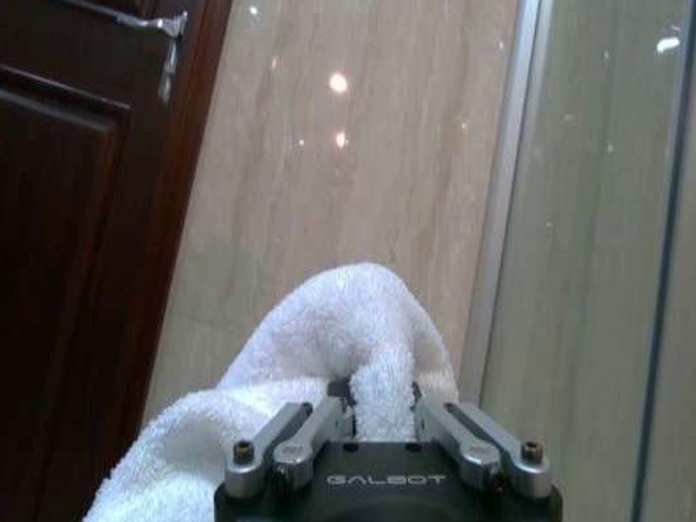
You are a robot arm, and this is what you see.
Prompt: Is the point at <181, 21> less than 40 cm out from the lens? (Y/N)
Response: N.

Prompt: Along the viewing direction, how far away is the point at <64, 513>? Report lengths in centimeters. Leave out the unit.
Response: 79.9

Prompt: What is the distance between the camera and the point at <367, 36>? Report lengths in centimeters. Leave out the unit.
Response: 77.8

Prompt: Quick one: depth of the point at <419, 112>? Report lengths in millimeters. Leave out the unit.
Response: 770

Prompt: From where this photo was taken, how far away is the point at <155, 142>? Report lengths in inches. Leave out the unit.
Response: 33.5

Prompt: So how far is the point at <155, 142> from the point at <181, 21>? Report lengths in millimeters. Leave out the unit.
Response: 189

